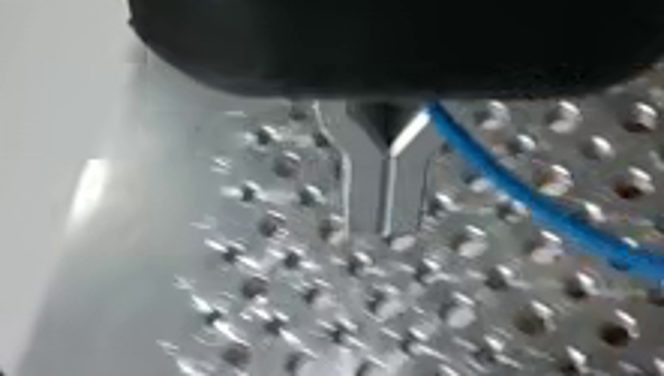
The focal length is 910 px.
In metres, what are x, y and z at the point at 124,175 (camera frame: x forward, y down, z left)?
(0.299, -0.004, 0.068)

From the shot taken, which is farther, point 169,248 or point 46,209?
point 46,209

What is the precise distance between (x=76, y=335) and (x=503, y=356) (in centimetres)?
12.8

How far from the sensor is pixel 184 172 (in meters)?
0.292

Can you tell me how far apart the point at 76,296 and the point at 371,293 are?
0.312ft

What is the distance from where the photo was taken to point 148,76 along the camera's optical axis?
31.5cm

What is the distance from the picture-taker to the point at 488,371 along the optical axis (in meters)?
0.235

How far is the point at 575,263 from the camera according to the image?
240 millimetres

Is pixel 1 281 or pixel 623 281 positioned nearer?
pixel 623 281

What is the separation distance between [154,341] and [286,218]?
5.3 cm

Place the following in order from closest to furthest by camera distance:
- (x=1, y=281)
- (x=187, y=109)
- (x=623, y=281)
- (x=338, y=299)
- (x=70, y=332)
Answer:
1. (x=623, y=281)
2. (x=338, y=299)
3. (x=70, y=332)
4. (x=187, y=109)
5. (x=1, y=281)

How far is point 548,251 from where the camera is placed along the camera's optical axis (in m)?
0.246

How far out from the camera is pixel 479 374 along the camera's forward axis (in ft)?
0.773

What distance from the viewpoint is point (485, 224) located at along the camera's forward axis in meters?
0.253

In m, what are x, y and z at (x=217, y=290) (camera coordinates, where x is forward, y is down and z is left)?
(0.270, 0.030, 0.034)

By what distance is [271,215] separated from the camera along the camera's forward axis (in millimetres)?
275

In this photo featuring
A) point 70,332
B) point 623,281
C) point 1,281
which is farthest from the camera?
point 1,281

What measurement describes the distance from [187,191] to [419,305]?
0.085 m

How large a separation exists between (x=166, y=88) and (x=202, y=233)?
0.193 ft

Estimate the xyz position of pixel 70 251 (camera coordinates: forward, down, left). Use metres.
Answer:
(0.293, 0.020, 0.084)

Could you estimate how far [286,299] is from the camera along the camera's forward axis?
0.858 ft

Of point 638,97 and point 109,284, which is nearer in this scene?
point 638,97

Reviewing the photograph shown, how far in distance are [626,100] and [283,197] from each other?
0.335ft
